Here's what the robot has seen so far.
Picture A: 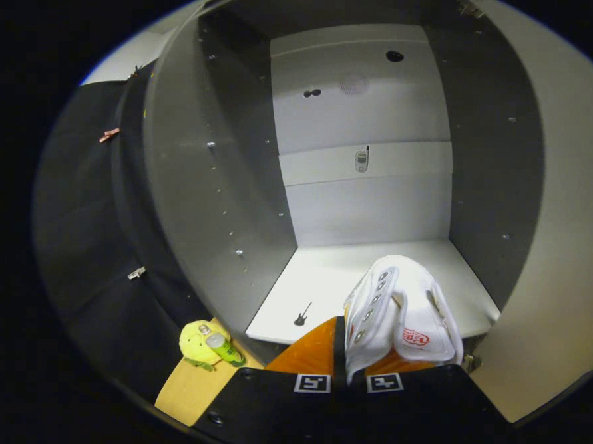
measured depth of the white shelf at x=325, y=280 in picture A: 0.334 metres
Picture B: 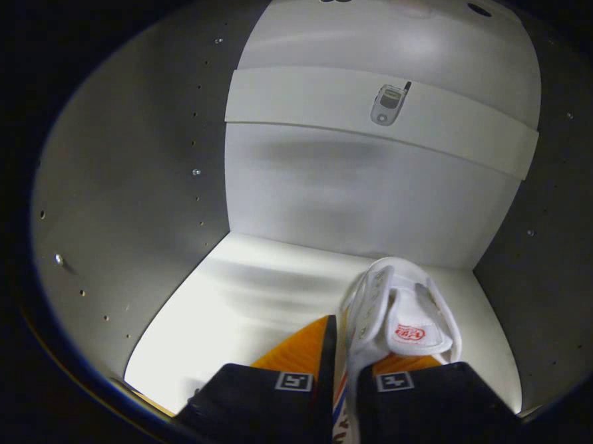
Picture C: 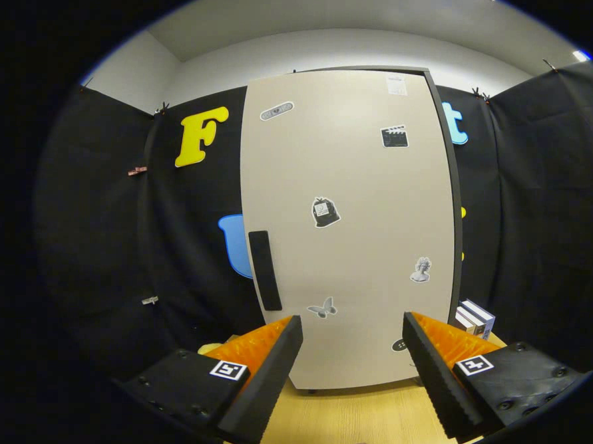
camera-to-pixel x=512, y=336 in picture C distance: 0.515 metres
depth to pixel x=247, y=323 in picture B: 0.147 metres
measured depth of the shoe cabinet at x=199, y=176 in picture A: 0.226 metres
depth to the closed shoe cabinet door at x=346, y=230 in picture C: 0.309 metres
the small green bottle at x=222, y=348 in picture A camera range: 0.423 metres
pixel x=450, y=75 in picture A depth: 0.211 metres
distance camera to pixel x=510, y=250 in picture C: 0.651 metres
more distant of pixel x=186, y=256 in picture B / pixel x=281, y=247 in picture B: pixel x=281, y=247 in picture B
